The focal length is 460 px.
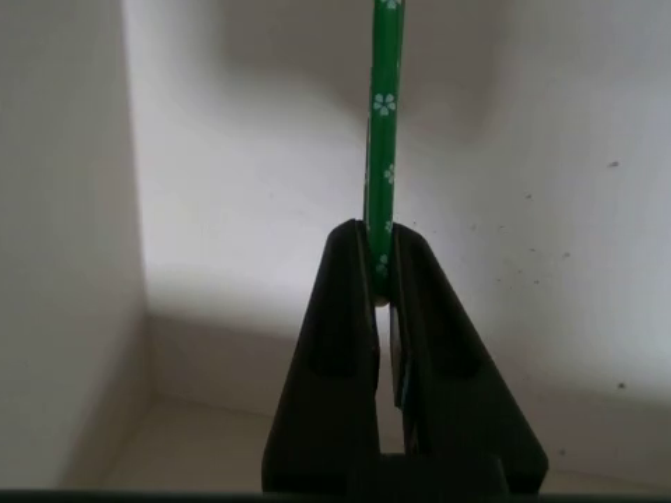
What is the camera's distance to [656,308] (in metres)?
0.177

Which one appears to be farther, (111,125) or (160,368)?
(160,368)

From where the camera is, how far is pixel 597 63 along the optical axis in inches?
5.55

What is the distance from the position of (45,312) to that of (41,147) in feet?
0.169

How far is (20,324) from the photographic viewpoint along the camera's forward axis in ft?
0.439

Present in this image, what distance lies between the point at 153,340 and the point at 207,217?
0.074 meters

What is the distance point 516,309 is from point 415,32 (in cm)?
11.3

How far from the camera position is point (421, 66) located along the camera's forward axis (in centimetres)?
14.8

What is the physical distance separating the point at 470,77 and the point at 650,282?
0.350ft

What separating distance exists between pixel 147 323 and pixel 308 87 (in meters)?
0.130

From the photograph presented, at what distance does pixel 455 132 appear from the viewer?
15.6 cm

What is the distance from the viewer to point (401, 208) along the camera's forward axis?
0.170 meters

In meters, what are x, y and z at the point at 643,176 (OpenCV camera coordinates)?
(0.107, -0.026, 0.155)

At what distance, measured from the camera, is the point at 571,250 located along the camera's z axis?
17.0 centimetres

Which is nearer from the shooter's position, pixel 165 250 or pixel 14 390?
pixel 14 390

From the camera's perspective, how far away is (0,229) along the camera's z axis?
4.70 inches

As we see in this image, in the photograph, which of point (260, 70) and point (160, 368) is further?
point (160, 368)

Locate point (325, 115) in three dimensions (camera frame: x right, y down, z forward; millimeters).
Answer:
(-4, -47, 158)

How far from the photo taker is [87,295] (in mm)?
163

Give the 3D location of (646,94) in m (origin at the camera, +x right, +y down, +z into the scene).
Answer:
(0.100, -0.050, 0.143)

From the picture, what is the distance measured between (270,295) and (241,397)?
0.064 metres
